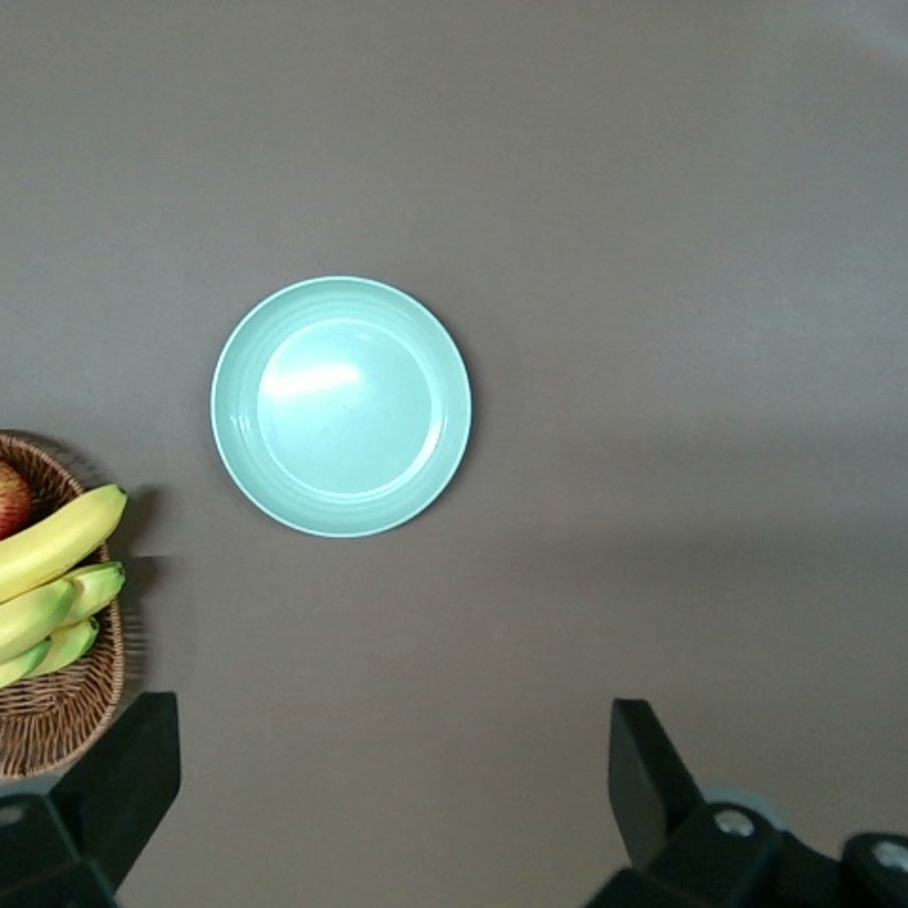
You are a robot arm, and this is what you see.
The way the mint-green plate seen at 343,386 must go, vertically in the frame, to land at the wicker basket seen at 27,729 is down.
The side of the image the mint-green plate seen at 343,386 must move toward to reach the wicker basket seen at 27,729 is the left.
